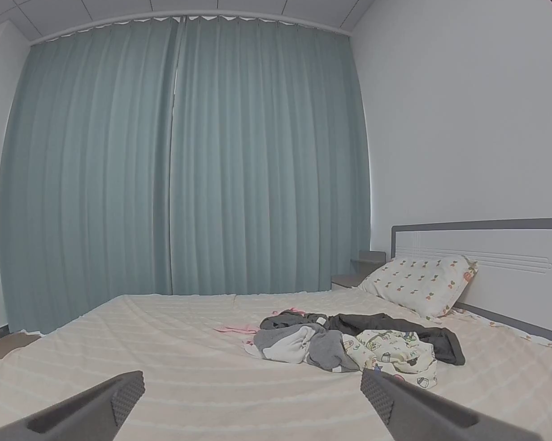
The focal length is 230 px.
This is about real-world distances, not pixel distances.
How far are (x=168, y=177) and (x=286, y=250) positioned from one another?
3.472 ft

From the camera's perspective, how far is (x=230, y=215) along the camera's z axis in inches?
68.10

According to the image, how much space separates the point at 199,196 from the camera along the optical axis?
1.681 meters

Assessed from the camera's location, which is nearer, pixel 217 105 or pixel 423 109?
pixel 423 109

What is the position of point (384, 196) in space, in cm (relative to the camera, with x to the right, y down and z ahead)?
(88.6, -21.2, 184.6)

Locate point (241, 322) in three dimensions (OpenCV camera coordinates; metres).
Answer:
(-0.145, 0.432, 0.917)

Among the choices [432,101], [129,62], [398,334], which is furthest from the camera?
[129,62]

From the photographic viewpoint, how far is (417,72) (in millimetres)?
1379

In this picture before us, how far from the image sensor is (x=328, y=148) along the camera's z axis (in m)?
1.976

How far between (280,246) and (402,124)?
1313mm

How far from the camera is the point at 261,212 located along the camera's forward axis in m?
1.791

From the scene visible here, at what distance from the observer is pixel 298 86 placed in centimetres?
195.3

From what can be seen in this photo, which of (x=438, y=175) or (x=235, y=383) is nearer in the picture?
(x=235, y=383)

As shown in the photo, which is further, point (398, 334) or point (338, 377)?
point (398, 334)

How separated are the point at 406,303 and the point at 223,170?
1.485m

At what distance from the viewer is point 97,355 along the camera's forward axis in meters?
0.523

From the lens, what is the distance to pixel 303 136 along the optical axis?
1923 millimetres

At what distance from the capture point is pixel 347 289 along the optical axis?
1527mm

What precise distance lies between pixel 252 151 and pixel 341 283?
1279mm

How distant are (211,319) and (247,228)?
0.895 meters

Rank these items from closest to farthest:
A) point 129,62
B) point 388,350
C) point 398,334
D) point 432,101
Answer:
point 388,350 < point 398,334 < point 432,101 < point 129,62

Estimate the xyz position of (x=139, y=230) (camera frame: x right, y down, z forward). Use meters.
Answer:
(-1.002, 0.049, 1.540)

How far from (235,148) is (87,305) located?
1.712 meters
